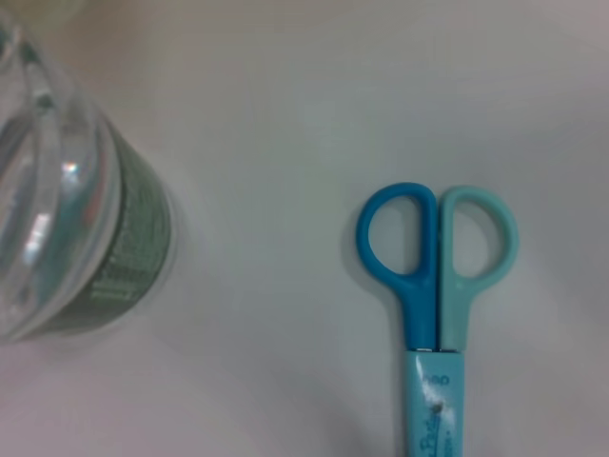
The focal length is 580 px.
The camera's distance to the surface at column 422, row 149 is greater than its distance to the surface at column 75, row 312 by 79mm.
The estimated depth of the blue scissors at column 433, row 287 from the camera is 189mm.
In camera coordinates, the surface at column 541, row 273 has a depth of 195mm.
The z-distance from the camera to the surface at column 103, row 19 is 201mm.
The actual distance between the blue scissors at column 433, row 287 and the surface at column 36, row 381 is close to 130mm.
